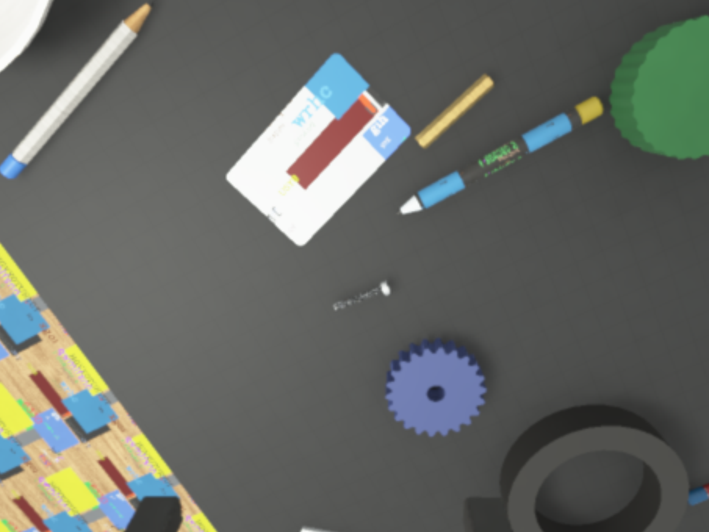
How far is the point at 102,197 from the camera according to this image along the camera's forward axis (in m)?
0.310

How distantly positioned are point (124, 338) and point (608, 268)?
0.280 m

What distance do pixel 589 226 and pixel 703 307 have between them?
8.6 cm

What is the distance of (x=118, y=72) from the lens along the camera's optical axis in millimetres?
291

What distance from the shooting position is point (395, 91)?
0.948 feet

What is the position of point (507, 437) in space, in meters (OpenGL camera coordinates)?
(0.096, -0.107, -0.345)

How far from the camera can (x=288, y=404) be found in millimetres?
343

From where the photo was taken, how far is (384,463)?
0.354m

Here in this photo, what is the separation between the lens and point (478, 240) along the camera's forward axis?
309 millimetres

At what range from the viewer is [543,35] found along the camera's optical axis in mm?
279

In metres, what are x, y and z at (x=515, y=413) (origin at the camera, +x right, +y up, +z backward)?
(0.099, -0.091, -0.340)

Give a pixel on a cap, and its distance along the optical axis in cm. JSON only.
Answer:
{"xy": [691, 86], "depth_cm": 25.8}

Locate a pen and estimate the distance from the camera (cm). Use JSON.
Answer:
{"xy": [504, 155], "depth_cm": 28.7}

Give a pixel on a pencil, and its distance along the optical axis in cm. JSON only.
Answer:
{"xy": [75, 93], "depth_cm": 28.7}

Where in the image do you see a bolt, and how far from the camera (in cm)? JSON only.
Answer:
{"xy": [363, 296], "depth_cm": 31.5}

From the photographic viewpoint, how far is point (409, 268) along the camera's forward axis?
315 millimetres

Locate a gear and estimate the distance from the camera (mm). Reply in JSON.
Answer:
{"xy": [440, 401], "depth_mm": 323}

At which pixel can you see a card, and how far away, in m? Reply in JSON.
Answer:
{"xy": [318, 150], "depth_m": 0.298}
